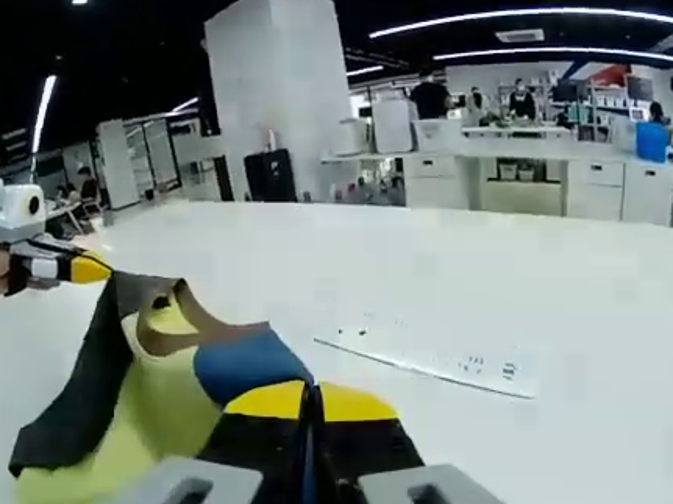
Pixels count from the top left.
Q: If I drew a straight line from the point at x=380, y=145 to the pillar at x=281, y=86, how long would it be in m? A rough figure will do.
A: ~1.1m
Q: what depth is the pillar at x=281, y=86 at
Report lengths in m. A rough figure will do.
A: ~2.6m
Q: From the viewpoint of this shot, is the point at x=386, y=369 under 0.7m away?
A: yes
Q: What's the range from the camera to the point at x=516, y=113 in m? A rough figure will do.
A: ~4.5m
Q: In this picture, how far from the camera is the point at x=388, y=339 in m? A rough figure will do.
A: ~0.4m
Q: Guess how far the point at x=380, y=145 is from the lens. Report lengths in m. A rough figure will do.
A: ~2.4m
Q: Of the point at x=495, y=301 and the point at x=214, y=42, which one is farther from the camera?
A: the point at x=214, y=42
